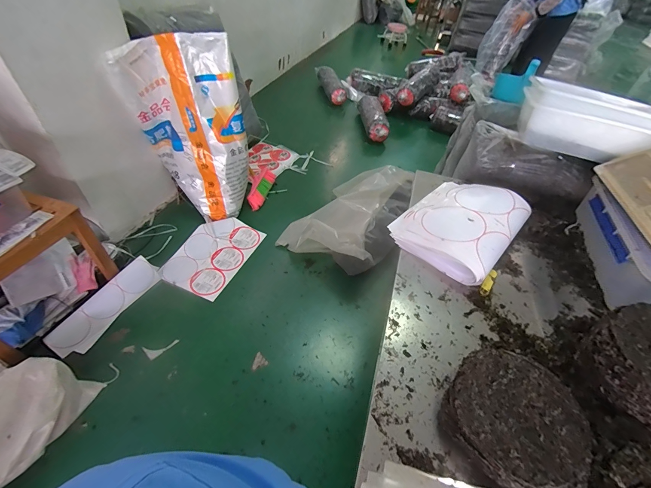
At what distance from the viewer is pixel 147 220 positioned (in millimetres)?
1656

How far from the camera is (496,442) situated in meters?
0.477

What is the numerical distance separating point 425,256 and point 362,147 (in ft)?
5.882

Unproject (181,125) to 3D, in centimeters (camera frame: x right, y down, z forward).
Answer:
(-65.8, -54.3, 142.9)

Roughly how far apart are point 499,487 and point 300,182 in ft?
5.855

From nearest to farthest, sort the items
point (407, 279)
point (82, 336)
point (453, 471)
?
point (453, 471) → point (407, 279) → point (82, 336)

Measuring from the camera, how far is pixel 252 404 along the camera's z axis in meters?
1.120

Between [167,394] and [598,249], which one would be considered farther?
[167,394]

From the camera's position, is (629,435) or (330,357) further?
(330,357)

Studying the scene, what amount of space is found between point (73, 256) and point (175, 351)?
24.15 inches

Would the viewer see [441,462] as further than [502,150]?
No

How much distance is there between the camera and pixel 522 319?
70.1 cm

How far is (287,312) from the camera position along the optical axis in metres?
1.372

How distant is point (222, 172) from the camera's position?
1529mm

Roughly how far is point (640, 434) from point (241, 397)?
105.4cm

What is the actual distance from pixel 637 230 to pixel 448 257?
398 mm

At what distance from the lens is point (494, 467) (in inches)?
18.18

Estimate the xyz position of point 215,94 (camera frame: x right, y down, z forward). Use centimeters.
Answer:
(-48.6, -65.7, 137.7)

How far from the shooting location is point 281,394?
1152 millimetres

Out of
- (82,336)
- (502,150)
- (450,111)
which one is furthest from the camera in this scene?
(450,111)

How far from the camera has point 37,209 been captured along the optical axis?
1.062 meters

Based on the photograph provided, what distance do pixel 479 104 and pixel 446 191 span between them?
40.8 cm

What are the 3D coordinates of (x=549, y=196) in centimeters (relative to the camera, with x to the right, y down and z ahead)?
(70.5, -14.9, 98.6)
